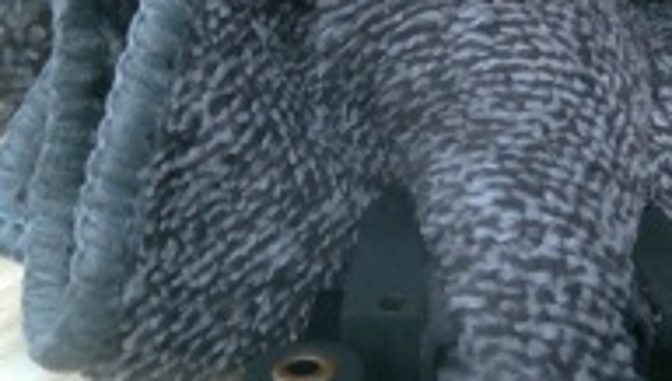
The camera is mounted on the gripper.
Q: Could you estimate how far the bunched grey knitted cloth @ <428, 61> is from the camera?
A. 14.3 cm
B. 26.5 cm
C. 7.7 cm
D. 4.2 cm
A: C. 7.7 cm
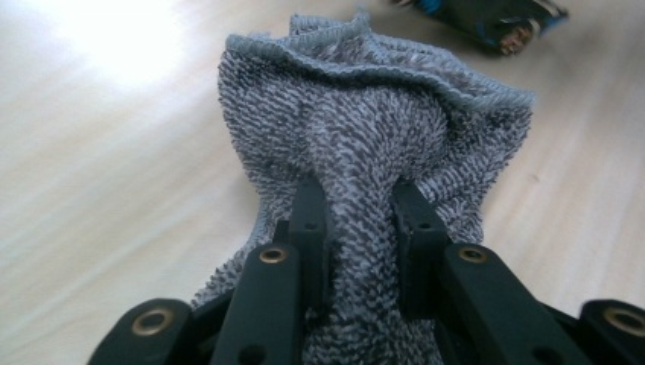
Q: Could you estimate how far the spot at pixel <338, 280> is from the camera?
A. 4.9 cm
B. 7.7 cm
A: B. 7.7 cm
